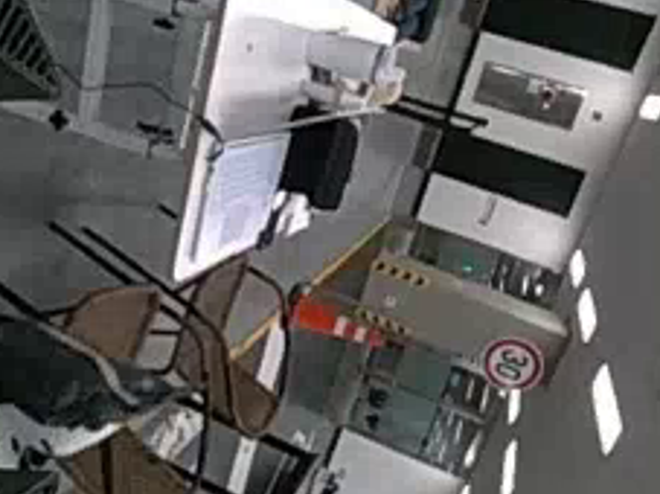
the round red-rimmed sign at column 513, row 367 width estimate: 0.43 m
